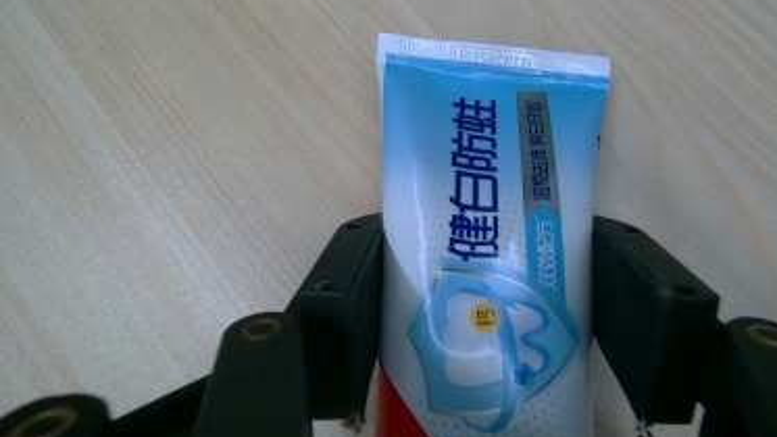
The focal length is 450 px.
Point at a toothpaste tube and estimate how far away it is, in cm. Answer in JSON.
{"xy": [494, 107], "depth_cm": 10.9}
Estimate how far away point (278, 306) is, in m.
0.109
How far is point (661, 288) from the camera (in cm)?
6.7
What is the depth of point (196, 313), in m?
0.109
